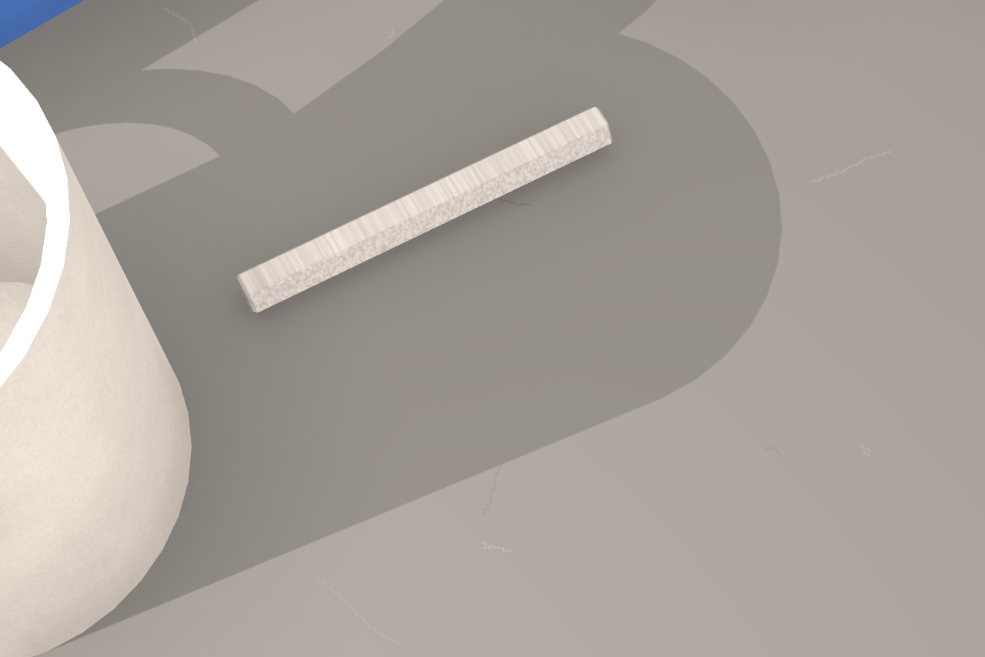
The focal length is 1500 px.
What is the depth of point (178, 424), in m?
0.27
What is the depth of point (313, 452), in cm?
27.7
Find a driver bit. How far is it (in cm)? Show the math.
Location: (423, 209)
Opposite edges: (244, 295), (607, 122)
Size in the image = sqrt((607 - 244)**2 + (295 - 122)**2) = 402 px
Actual size ~ 7.9 cm
Depth = focal length * actual size / size in the image = 1500 * 7.9 / 402 = 29.5 cm
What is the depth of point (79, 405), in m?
0.21
